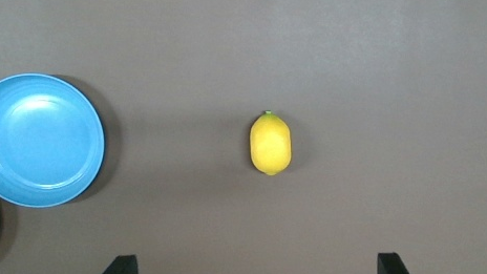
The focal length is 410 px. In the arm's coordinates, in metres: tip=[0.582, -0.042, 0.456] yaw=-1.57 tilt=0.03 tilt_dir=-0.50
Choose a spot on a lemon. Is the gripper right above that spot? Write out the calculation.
Lemon: pixel (270, 133)
Spot straight below the gripper: (271, 128)
Error right in the image ≈ -0.002 m
Error up in the image ≈ -0.007 m
Image right, in the arm's axes = (cos(yaw), sin(yaw)) = (cos(-1.57), sin(-1.57)) = (0.001, -1.000)
Image up, in the arm's axes = (-sin(yaw), cos(yaw)) = (1.000, 0.001)
Move = error right × image right + error up × image up = -0.002 × (0.001, -1.000) + (-0.007) × (1.000, 0.001) = (-0.007, 0.002) m
Target = tip + move = (0.582, -0.042) + (-0.007, 0.002) = (0.575, -0.040) m
Distance to move = √((-0.007)² + 0.002²) = 0.007 m
Lined up (within 0.02 m)? 0.007 < 0.02, so yes
